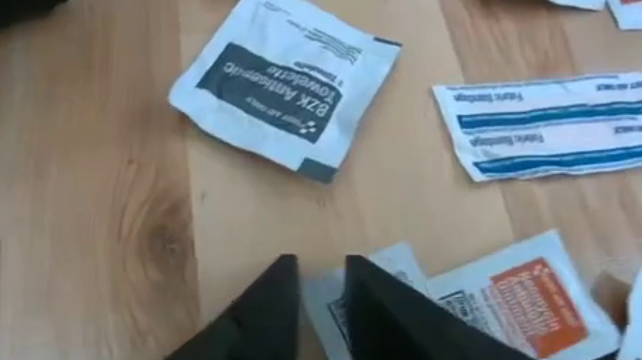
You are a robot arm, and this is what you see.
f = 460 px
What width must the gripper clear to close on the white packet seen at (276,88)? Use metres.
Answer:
about 0.048m
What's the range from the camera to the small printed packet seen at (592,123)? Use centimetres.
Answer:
about 14.6cm
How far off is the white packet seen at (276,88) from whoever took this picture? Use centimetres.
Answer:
about 12.7cm
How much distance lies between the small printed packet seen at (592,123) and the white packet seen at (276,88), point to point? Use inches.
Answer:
about 4.1in
